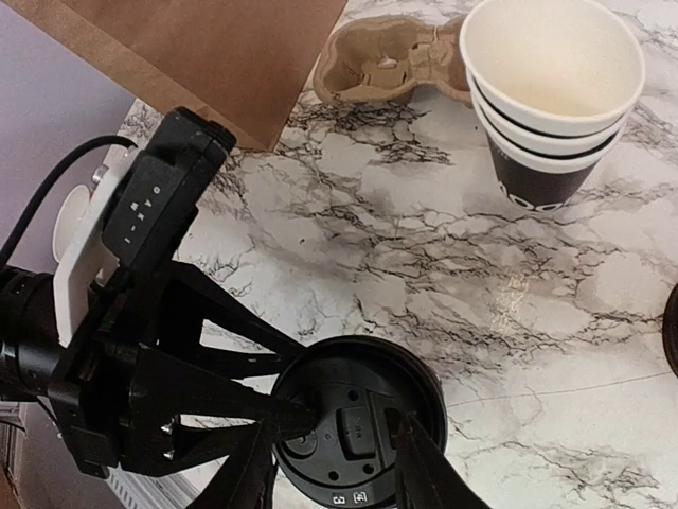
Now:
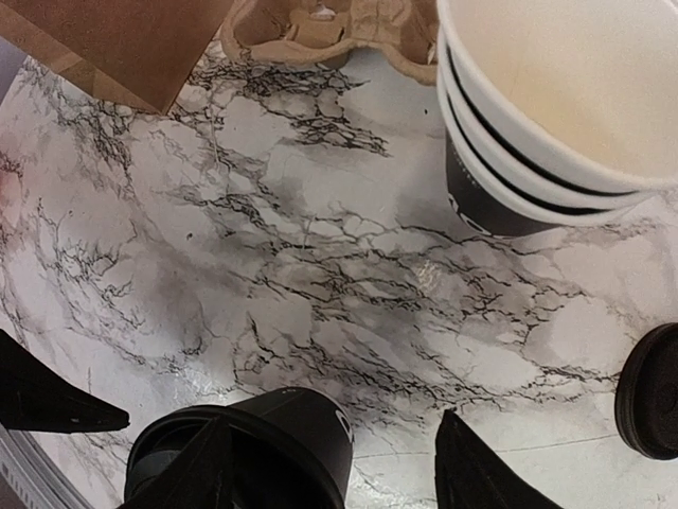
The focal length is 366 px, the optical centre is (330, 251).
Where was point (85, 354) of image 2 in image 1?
hidden
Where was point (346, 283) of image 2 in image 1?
[431, 262]
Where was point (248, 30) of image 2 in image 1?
[334, 80]
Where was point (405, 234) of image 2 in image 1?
[471, 220]
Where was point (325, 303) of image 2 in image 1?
[415, 279]
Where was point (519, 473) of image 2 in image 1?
[588, 412]
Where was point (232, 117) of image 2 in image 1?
[328, 148]
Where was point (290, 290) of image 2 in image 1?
[387, 272]
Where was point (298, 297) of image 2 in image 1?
[394, 277]
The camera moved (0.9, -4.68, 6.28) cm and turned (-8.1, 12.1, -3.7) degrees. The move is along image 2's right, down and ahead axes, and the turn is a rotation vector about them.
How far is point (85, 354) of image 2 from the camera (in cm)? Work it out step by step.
In image 1: hidden, so can't triangulate
Depth ≈ 25.1 cm
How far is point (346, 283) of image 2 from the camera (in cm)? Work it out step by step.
In image 1: (431, 262)
Lens distortion: small
With the camera's turn undone = (431, 262) rotated by (8.1, -12.1, 3.7) degrees = (352, 214)
Disparity in y = 214 − 283 = -69 px
Pixels from centre = 214 − 251 = -37 px
Depth = (focal length × move down − pixels from centre × move ahead) ÷ disparity = (366 × (-4.68) − (-37) × 6.28) ÷ (-69) = (-1712.88 − (-232.36)) ÷ (-69) = -1480.52 ÷ (-69) = 21.5 cm
